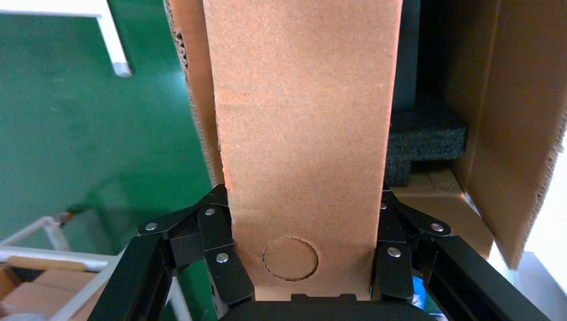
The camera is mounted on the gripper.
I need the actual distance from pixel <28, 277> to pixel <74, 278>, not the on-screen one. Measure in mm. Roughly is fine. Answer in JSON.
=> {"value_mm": 179}
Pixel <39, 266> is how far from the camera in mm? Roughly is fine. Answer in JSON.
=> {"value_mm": 911}
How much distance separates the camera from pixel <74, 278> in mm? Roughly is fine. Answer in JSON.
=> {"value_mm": 884}
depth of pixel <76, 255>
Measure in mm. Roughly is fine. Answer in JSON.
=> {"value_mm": 912}
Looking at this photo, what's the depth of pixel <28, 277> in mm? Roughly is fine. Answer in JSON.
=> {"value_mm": 923}
